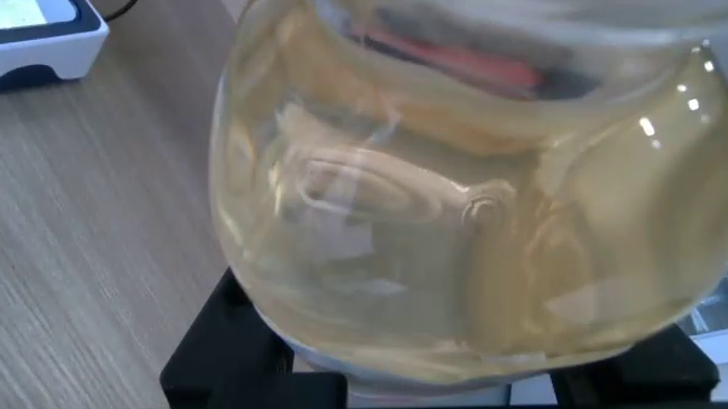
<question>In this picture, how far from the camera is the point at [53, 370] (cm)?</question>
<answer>The camera is 26.2 cm from the point at [53, 370].</answer>
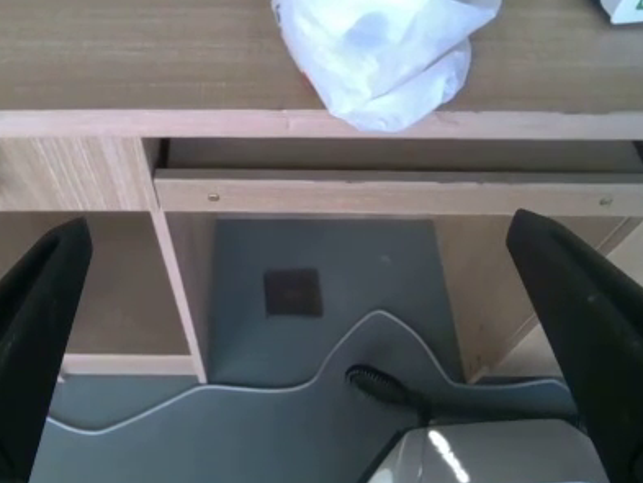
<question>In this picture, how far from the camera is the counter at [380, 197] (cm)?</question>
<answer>The camera is 53.8 cm from the counter at [380, 197].</answer>
